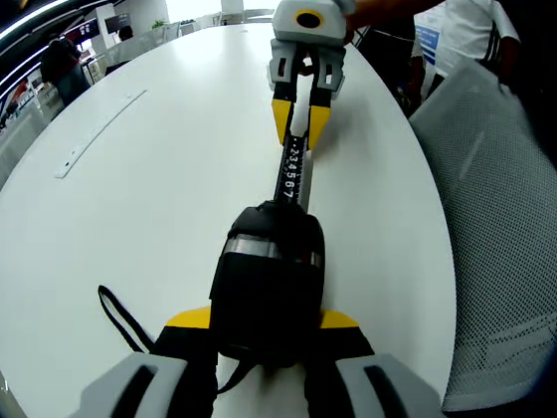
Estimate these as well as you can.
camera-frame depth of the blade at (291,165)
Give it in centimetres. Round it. 19 centimetres
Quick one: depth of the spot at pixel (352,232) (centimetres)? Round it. 18 centimetres
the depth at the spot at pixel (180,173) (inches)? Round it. 8 inches
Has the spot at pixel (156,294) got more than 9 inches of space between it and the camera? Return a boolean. False
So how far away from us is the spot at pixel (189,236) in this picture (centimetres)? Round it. 17 centimetres
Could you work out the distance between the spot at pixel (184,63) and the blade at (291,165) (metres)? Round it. 0.59 metres
